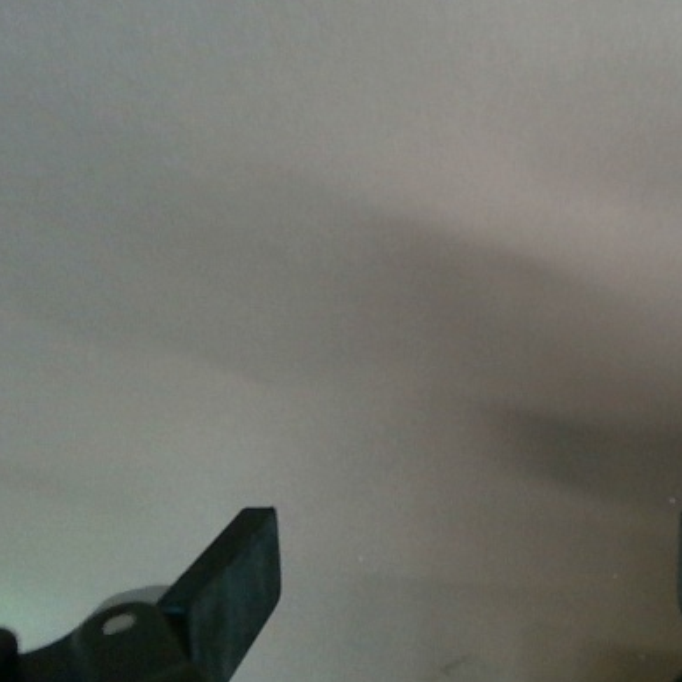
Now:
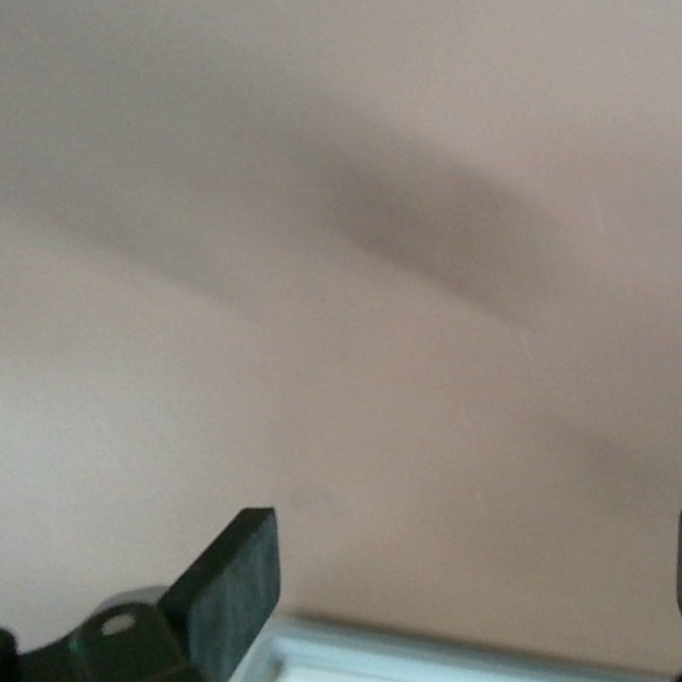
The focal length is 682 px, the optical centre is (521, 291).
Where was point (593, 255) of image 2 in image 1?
out of view
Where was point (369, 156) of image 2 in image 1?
[492, 366]
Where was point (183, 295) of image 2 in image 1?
[322, 510]
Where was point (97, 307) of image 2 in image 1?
hidden
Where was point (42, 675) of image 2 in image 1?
on the gripper
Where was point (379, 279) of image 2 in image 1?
[517, 476]
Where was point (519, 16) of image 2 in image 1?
[635, 214]
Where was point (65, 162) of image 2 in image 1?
[196, 406]
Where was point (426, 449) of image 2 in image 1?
[585, 626]
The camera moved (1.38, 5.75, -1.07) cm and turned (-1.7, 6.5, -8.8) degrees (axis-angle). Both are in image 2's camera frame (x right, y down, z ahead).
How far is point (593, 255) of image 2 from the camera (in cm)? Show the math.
Match in image 1: out of view, so can't triangulate
Depth ~ 23.3 cm
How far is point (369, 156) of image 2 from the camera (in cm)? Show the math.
Match in image 1: (492, 366)
Lens distortion: small
Corrected for the turn = (492, 366) rotated by (1.7, -6.5, 8.8) degrees = (405, 335)
Shift in y = 335 - 156 = 179 px
Pixels from centre = 335 - 291 = 44 px
Depth = (focal length * move down - pixels from centre * move ahead) / shift = (682 * 5.75 - 44 * (-1.07)) / 179 = (3921.5 - (-47.08)) / 179 = 3968.58 / 179 = 22.2 cm
